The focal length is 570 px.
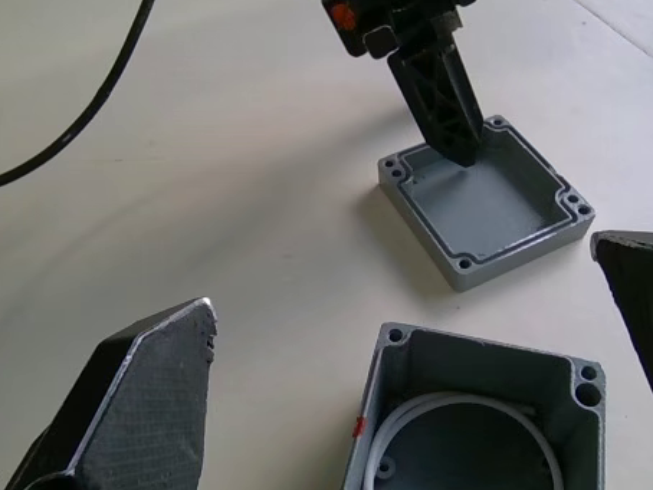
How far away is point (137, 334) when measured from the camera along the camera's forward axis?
0.08 meters

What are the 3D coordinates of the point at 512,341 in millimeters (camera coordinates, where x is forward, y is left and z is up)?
(226, -77, -40)

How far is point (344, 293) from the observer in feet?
0.80

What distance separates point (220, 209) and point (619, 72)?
0.796ft

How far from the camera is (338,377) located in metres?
0.22

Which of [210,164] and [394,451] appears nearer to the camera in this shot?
[394,451]

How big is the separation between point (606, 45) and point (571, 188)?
0.14 meters

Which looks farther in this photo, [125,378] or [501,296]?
[501,296]

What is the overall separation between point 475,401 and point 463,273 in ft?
0.18

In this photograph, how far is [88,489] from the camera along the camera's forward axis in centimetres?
6.2

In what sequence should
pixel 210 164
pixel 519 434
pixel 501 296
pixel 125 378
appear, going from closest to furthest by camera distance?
pixel 125 378
pixel 519 434
pixel 501 296
pixel 210 164

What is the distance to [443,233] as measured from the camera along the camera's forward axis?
0.833 feet

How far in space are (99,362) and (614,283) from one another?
0.275ft

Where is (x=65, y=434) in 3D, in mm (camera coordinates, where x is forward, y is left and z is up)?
(65, 30, -22)

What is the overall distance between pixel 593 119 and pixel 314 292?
182 mm

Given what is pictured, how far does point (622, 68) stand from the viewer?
0.32m

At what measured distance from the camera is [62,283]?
26.0 centimetres

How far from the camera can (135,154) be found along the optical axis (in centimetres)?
30.5

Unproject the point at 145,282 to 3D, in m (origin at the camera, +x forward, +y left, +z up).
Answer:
(0.257, 0.081, -0.017)

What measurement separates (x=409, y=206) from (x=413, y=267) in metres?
0.03

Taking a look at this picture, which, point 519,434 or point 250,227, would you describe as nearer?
point 519,434

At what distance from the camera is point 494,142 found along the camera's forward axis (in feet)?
0.92

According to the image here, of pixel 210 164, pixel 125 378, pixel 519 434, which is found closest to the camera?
pixel 125 378
